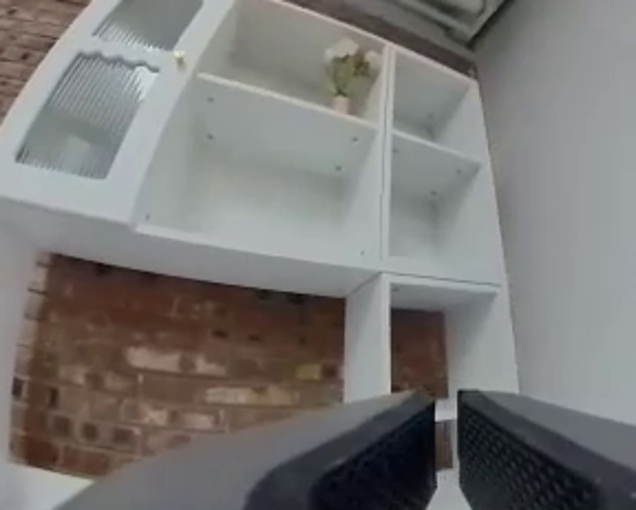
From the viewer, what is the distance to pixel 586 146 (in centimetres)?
76.6

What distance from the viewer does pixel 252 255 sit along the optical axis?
1.919 ft

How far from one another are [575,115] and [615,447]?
47.12 inches

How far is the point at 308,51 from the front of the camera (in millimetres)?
892

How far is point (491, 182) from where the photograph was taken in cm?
74.5

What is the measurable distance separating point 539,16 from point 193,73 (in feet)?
4.598

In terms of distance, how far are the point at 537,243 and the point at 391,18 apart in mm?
1277

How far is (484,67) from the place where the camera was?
1371 mm

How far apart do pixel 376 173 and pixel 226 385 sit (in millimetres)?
586

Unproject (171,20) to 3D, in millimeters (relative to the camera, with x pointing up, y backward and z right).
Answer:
(498, -673, -365)

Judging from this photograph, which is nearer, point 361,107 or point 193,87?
point 193,87

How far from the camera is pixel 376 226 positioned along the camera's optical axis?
25.07 inches

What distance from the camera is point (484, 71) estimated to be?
1368 millimetres

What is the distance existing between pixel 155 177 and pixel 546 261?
3.502ft

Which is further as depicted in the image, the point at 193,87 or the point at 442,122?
the point at 442,122

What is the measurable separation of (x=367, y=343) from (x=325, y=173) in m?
0.482

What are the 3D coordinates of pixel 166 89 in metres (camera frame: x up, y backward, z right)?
(0.293, -0.602, -0.298)

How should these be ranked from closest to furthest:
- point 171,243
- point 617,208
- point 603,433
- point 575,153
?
point 603,433, point 171,243, point 617,208, point 575,153

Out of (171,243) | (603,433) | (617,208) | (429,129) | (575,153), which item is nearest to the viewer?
(603,433)

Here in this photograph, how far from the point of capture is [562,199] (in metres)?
0.857

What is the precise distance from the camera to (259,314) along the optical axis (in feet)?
2.807

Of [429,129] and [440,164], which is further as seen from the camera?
[429,129]

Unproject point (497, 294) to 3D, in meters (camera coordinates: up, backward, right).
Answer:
(-0.096, -0.652, 0.383)
